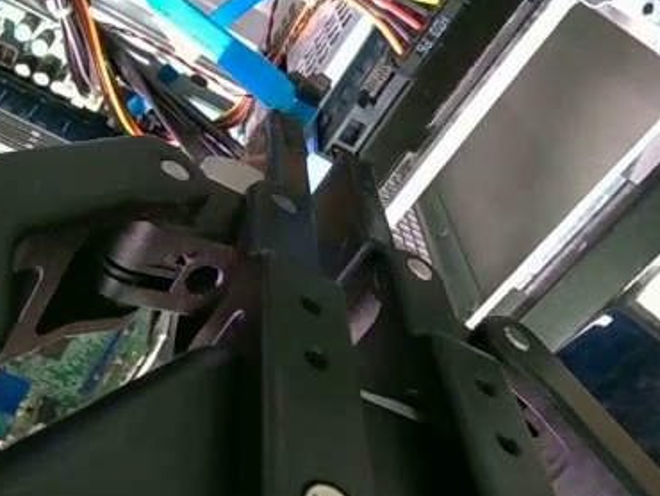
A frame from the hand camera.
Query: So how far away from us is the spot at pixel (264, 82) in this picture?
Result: about 177 mm
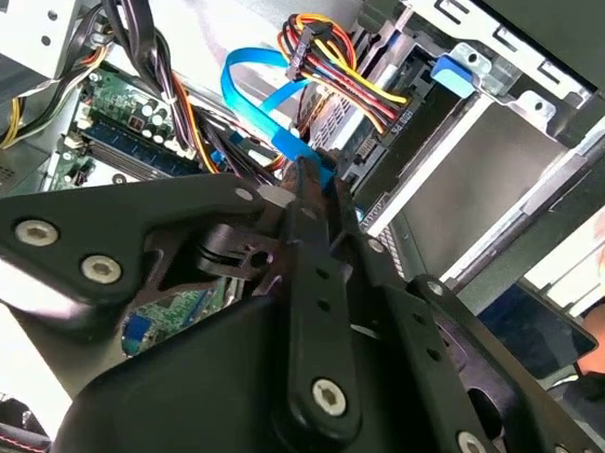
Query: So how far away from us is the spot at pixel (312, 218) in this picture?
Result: about 125 mm
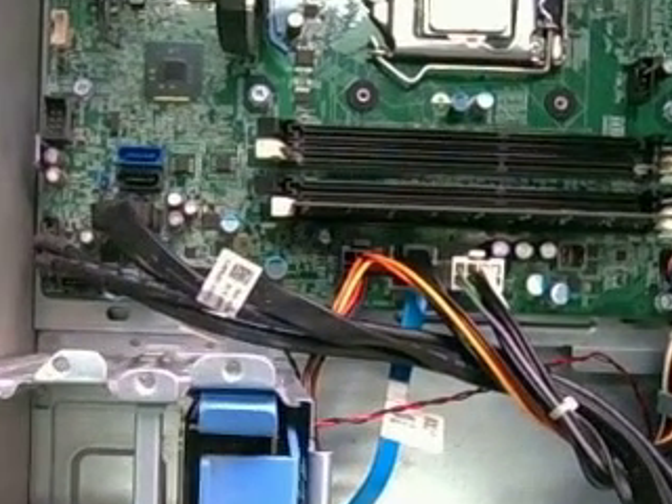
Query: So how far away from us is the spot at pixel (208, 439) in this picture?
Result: about 172 mm
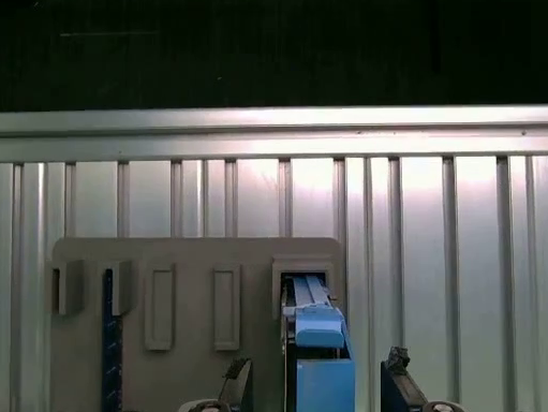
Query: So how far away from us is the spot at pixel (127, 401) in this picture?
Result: about 301 mm
